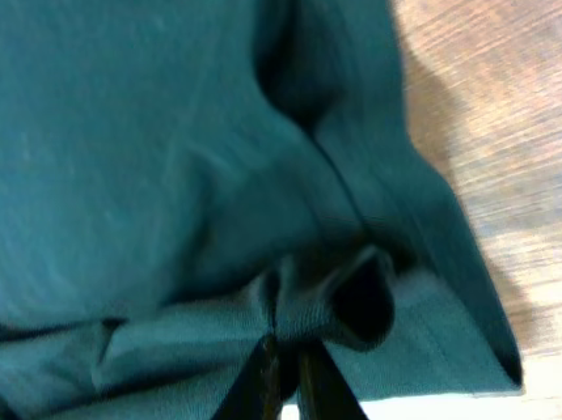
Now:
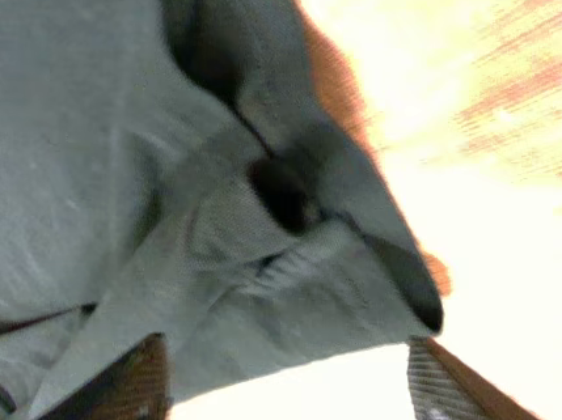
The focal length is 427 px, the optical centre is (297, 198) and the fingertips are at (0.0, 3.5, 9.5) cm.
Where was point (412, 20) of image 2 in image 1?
[527, 72]
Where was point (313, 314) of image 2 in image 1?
[378, 355]
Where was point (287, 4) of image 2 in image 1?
[391, 37]
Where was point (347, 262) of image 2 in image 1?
[429, 310]
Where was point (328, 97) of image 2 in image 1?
[418, 140]
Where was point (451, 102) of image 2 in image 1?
[555, 160]
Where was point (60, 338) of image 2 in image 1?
[76, 351]
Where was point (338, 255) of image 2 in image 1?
[419, 303]
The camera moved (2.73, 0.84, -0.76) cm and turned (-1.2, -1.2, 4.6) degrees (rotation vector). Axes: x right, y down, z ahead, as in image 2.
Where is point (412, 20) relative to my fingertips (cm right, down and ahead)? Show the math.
Same point in image 1: (527, 72)
Lens distortion: small
Without the rotation = (527, 72) rotated by (1.2, 1.2, -4.6) degrees = (529, 42)
Disparity in x = 529 − 412 = 117 px
Pixels from centre = 529 − 297 = 232 px
Depth = (focal length × move right − pixels from centre × move ahead) ÷ disparity = (427 × 2.73 − 232 × (-0.76)) ÷ 117 = (1165.71 − (-176.32)) ÷ 117 = 1342.03 ÷ 117 = 11.5 cm
Right of the camera = (x − centre x) × depth ÷ focal length = (412 − 297) × 11.5 ÷ 427 = 3.1 cm
Down from the camera = (y − centre y) × depth ÷ focal length = (20 − 198) × 11.5 ÷ 427 = -4.8 cm
Offset = (right, down, depth) − fingertips = (3.1, -4.8, 11.5) − (0.0, 3.5, 9.5) = (3.1, -8.3, 2.0) cm
Would closing now pinch that exact spot? no
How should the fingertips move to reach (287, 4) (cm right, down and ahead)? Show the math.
Same point in image 1: (391, 37)
Lens distortion: small
Without the rotation = (391, 37) rotated by (1.2, 1.2, -4.6) degrees = (387, 18)
Disparity in x = 387 − 287 = 100 px
Pixels from centre = 387 − 297 = 90 px
Depth = (focal length × move right − pixels from centre × move ahead) ÷ disparity = (427 × 2.73 − 90 × (-0.76)) ÷ 100 = (1165.71 − (-68.4)) ÷ 100 = 1234.11 ÷ 100 = 12.3 cm
Right of the camera = (x − centre x) × depth ÷ focal length = (287 − 297) × 12.3 ÷ 427 = -0.3 cm
Down from the camera = (y − centre y) × depth ÷ focal length = (4 − 198) × 12.3 ÷ 427 = -5.6 cm
Offset = (right, down, depth) − fingertips = (-0.3, -5.6, 12.3) − (0.0, 3.5, 9.5) = (-0.3, -9.1, 2.8) cm
Would closing now pinch that exact spot? no
